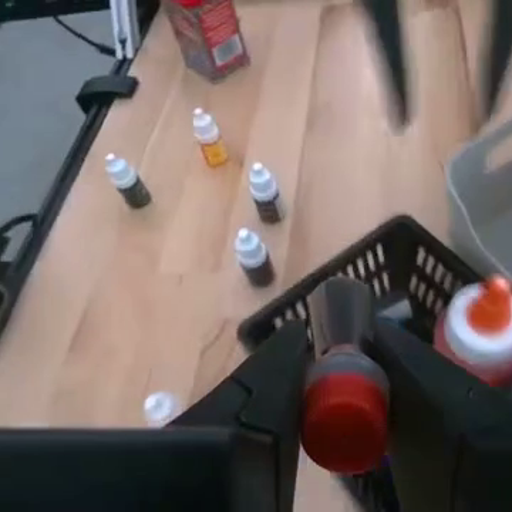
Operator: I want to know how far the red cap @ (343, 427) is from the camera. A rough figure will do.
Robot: 80 mm from the camera.
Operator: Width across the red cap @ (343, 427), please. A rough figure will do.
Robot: Approximately 14 mm.
